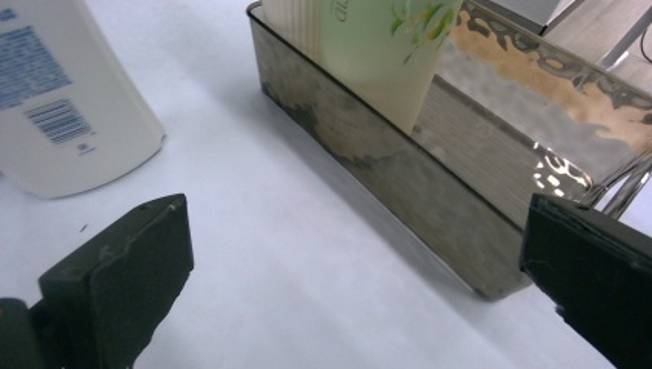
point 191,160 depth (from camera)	0.263 m
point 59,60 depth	0.175 m
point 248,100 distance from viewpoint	0.301 m
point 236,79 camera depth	0.315 m
